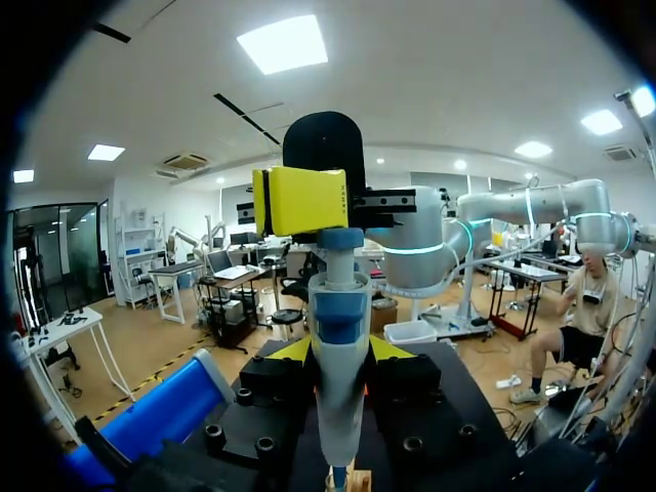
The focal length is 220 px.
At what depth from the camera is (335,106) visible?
84.13 inches

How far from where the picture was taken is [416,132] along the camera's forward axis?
283.6cm

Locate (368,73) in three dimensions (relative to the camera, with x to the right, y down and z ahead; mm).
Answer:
(277, -1703, 1477)

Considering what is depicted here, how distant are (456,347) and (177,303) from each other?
3.407 m

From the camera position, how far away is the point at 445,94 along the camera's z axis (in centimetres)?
166.9

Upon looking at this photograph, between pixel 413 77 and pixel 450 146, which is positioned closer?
pixel 413 77

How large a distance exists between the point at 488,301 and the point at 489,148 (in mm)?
2716

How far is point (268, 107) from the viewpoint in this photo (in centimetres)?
197.3

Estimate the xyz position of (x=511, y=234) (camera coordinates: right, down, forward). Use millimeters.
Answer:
(3764, -479, 3612)

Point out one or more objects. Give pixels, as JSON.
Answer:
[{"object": "pipette", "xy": [338, 360]}]

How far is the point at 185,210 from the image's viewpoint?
4.463 metres

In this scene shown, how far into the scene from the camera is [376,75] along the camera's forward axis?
149.9 cm

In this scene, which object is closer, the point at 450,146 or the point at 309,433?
the point at 309,433

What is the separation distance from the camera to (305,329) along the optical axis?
2421 mm

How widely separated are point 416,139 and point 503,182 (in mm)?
3703

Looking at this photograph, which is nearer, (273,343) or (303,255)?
(273,343)

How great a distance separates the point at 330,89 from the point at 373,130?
1.285 metres

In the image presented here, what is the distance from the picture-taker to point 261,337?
2213 mm
